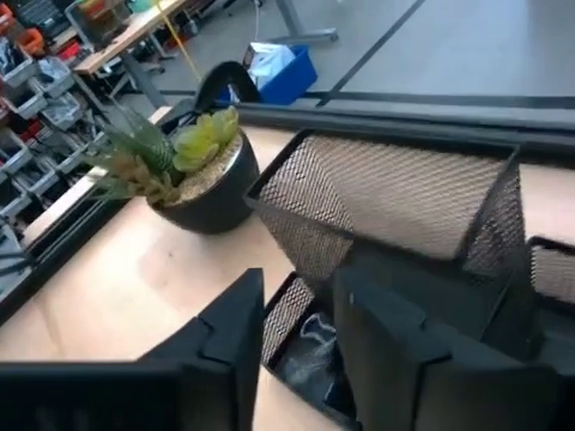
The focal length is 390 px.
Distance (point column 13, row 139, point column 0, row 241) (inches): 57.8
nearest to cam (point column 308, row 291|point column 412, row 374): point column 412, row 374
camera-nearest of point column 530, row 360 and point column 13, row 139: point column 530, row 360
